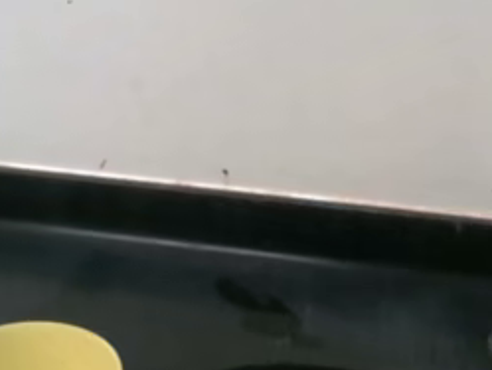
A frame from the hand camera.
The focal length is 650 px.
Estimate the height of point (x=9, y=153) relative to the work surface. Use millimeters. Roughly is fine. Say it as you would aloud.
fifty-six millimetres
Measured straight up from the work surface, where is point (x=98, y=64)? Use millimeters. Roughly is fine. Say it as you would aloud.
one hundred thirty-two millimetres
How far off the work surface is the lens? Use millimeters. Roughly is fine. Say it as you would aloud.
two hundred forty millimetres
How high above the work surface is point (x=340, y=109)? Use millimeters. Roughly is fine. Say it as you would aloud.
one hundred thirteen millimetres
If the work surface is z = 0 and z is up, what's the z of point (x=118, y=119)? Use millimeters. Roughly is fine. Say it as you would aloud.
ninety-two millimetres
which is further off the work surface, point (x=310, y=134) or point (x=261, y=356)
point (x=310, y=134)
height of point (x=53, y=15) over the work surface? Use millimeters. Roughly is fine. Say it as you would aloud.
one hundred sixty-five millimetres
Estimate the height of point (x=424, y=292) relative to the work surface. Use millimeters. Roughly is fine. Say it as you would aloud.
zero millimetres
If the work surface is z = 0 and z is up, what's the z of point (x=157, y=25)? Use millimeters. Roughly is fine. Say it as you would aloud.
one hundred sixty-three millimetres
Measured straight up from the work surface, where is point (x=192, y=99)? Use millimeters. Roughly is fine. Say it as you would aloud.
one hundred eleven millimetres
